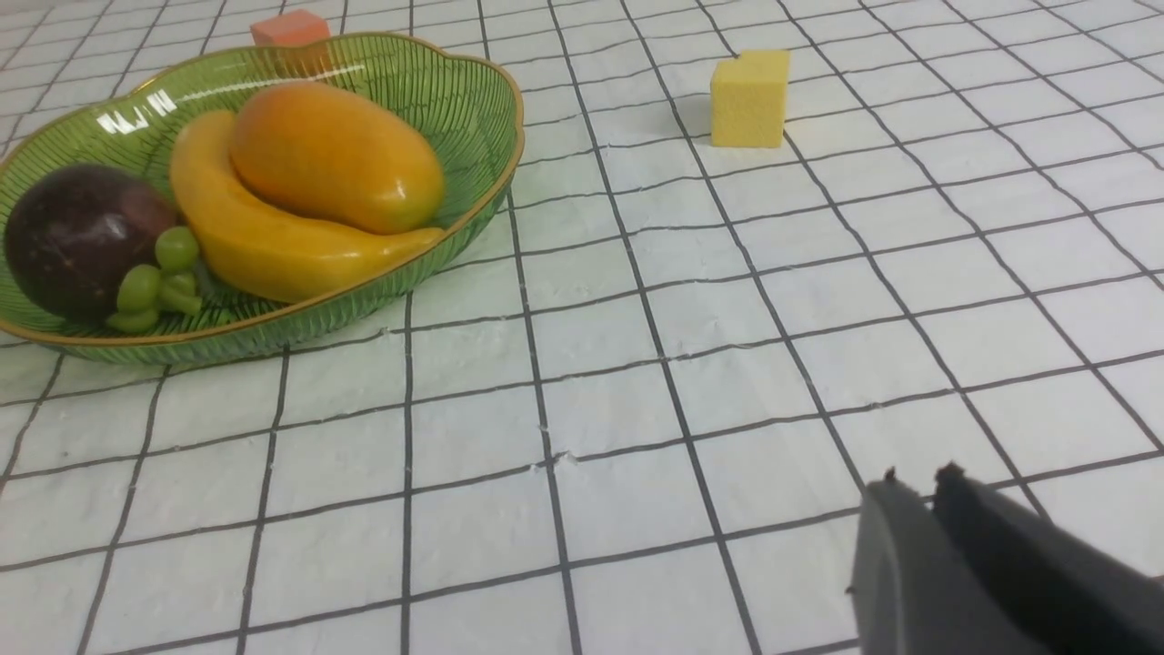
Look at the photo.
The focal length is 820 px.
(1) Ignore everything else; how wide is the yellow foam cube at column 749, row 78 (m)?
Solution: Roughly 0.035 metres.
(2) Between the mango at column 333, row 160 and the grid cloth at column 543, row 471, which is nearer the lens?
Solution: The grid cloth.
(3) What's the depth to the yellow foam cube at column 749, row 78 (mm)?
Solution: Roughly 399 millimetres.
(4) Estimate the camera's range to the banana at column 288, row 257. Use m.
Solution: Roughly 0.329 metres.
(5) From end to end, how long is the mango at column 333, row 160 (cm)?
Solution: Roughly 10.0 centimetres.
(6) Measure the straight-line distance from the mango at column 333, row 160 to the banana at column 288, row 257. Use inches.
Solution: Roughly 2.0 inches.
